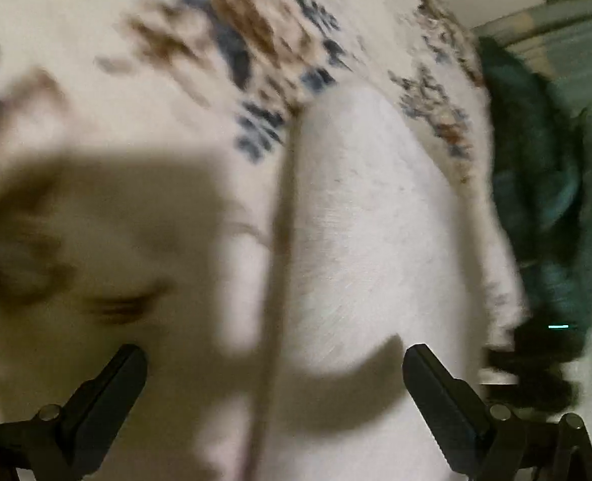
Prompt: From the camera, how far is the patterned cloth at 80,80?
Response: 89 millimeters

Prompt: Estimate the distance that separates the surface at 93,49 and the patterned cloth at 80,80.
Response: 19 millimeters

Prompt: How far away from the viewer does the surface at 79,139 sit?
Response: 89 millimeters

Prompt: Let me know the depth of the surface at 492,212.
Response: 494 millimeters

Prompt: Compute the depth of the surface at 93,49 in camera coordinates.
Response: 92 millimeters

Prompt: Any idea how far the surface at 99,95 is from the surface at 203,291?
Response: 92 millimeters

